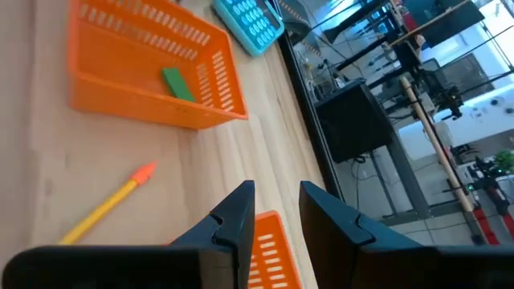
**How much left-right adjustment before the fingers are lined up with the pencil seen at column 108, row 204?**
left 4.5 inches

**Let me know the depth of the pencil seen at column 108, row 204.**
7.3 inches

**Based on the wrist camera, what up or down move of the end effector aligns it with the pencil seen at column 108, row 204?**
down 1.9 inches

